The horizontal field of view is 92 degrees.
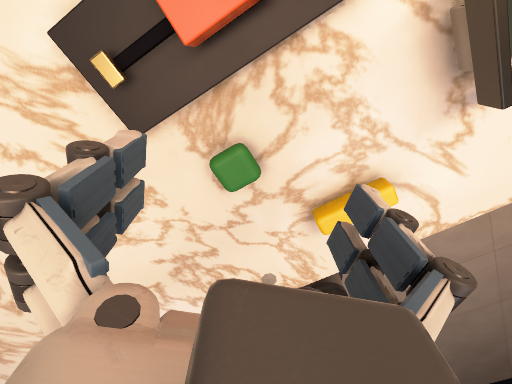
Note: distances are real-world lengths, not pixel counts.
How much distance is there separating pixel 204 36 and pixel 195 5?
0.025m

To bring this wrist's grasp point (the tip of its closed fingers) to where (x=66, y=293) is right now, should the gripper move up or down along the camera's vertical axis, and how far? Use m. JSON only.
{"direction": "down", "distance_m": 0.020}

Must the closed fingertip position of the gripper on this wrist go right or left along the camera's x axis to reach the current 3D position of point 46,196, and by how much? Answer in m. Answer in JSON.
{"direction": "left", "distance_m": 0.057}

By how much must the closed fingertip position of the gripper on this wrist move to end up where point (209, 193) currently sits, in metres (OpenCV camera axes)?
(-0.055, 0.000, 0.167)

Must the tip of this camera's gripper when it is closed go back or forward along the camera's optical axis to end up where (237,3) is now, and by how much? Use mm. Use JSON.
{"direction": "forward", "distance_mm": 23}

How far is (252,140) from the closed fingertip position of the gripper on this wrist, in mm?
147

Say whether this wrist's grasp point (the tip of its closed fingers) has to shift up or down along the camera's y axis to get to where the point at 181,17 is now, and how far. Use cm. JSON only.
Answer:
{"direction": "up", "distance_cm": 12.6}

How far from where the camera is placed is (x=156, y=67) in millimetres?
229

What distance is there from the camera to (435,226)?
35.1cm

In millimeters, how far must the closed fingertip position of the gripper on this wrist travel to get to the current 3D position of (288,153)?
156

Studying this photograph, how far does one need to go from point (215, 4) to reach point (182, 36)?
3.2 cm

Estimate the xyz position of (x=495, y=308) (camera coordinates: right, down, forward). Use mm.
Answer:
(1875, 912, 1935)

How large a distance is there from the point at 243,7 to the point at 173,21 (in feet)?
0.175

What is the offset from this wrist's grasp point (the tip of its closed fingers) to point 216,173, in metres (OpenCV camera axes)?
(-0.040, -0.023, 0.130)

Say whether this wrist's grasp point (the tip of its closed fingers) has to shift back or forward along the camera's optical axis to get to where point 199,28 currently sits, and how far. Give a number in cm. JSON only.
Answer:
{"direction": "forward", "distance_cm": 2.9}

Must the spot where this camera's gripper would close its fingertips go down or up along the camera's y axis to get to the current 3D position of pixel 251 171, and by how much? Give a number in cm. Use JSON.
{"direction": "up", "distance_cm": 2.5}

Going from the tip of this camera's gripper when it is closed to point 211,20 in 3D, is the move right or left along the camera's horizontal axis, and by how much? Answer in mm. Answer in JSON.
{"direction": "left", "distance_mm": 27}

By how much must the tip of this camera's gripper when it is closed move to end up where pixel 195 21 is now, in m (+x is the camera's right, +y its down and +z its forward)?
(-0.039, -0.124, 0.027)

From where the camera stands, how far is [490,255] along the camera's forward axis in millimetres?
1653

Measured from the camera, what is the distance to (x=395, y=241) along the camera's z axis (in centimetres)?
10.7
